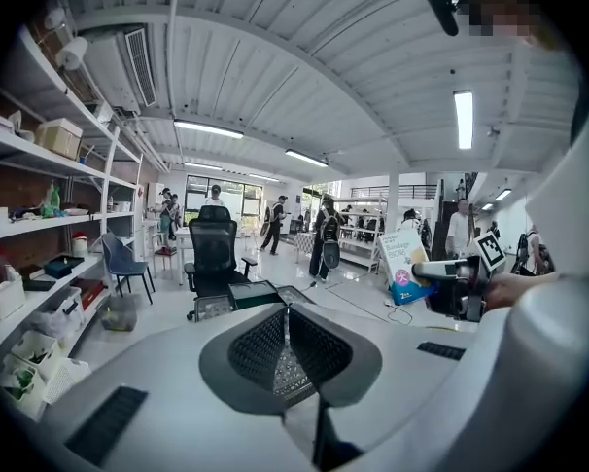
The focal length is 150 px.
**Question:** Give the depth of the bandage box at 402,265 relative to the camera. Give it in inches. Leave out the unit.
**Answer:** 9.0

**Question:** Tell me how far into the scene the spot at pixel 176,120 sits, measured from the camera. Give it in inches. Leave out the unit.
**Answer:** 57.9

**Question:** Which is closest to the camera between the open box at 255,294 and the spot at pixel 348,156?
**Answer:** open box at 255,294

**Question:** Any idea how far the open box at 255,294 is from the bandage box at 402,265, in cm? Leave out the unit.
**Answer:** 66.9

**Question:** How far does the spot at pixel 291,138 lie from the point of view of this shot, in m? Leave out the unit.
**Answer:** 2.879

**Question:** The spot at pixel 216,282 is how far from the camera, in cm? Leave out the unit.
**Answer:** 122.6

